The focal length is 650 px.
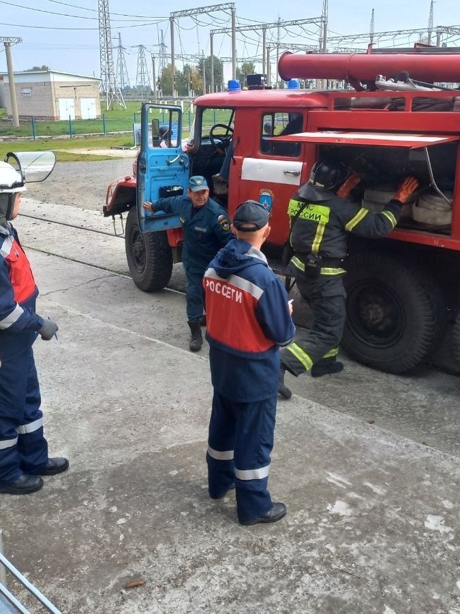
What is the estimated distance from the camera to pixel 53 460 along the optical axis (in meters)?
3.87

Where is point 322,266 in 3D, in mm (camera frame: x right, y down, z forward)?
(715, -315, 5074)

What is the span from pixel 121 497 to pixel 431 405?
2.49 metres

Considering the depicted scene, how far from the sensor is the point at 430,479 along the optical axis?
3.84 m

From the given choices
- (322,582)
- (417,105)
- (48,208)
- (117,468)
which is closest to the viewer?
(322,582)

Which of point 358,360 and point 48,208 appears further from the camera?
point 48,208

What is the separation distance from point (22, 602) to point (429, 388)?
347cm

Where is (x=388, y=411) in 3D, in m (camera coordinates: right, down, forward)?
(1.15, 0.76, 4.78)

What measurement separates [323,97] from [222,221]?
1435 millimetres

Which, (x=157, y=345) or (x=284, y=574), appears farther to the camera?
(x=157, y=345)

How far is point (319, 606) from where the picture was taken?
9.45ft

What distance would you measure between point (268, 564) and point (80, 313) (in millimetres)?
4086

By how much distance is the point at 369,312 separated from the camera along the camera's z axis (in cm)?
547

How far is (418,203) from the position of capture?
16.6ft

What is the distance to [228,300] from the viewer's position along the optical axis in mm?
3190

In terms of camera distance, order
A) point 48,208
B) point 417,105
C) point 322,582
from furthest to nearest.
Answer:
point 48,208, point 417,105, point 322,582

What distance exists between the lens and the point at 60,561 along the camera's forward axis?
312 cm

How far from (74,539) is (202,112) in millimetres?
4857

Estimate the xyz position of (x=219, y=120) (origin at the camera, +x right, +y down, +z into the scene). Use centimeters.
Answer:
(-11, -198, 687)

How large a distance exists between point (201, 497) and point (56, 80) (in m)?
44.0

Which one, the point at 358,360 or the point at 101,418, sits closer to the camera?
the point at 101,418

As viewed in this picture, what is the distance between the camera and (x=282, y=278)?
6.08m

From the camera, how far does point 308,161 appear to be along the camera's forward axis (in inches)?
223
